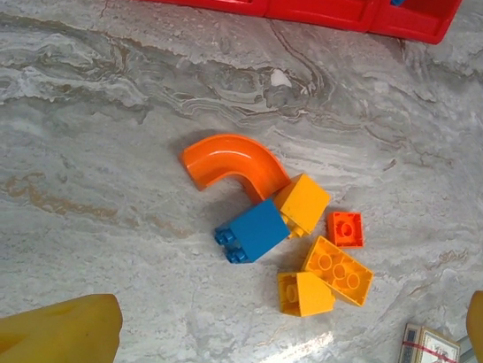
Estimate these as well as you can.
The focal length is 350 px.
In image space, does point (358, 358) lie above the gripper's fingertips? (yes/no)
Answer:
no
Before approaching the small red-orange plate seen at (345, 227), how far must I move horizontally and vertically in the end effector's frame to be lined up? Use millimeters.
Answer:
49 millimeters to the right, then 102 millimeters down
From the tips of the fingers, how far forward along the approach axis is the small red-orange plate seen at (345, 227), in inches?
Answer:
7.8 inches
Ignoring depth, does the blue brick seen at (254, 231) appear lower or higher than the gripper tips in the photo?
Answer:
higher
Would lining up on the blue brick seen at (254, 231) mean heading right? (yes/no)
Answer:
no
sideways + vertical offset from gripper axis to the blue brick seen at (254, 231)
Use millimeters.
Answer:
26 millimeters to the left, then 65 millimeters down
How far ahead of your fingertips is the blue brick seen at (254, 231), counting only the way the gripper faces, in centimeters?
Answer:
13.7 centimeters
